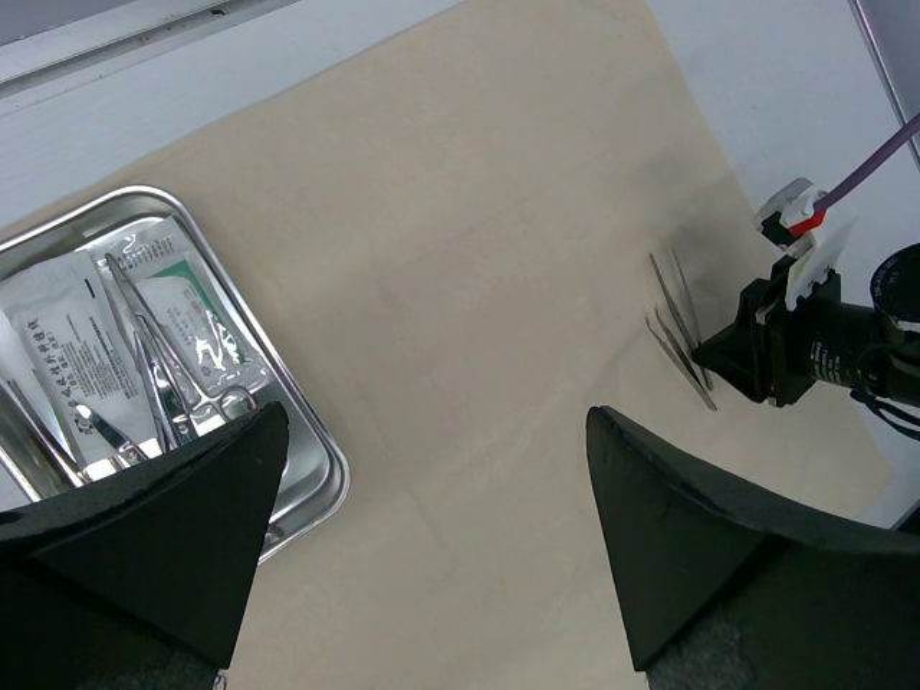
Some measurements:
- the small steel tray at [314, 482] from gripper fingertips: 27 centimetres
